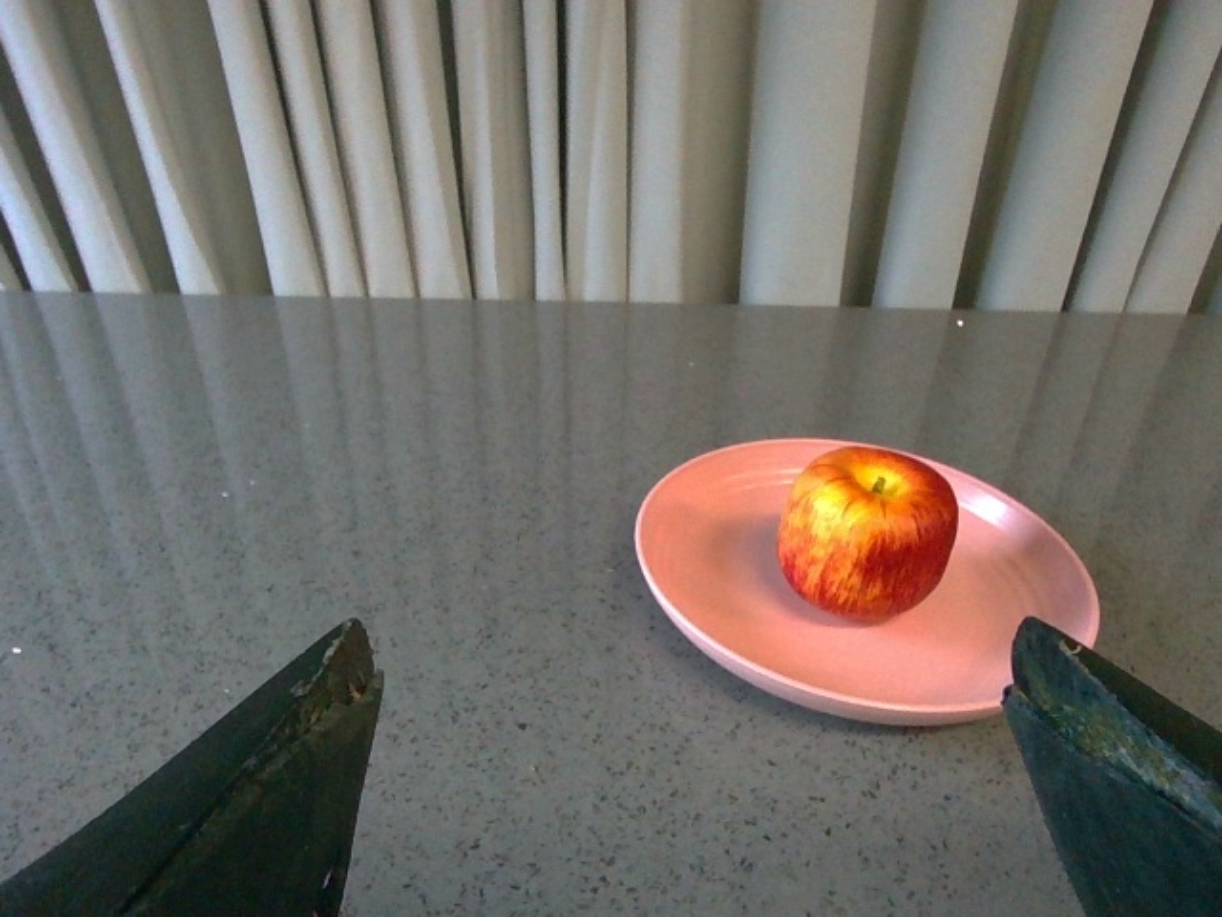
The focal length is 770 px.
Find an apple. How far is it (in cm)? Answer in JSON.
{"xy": [869, 533], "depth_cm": 29.2}
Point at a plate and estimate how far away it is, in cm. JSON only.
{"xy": [726, 595], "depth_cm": 34.3}
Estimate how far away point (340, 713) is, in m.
0.086
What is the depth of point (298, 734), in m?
0.077
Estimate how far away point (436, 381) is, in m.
0.564
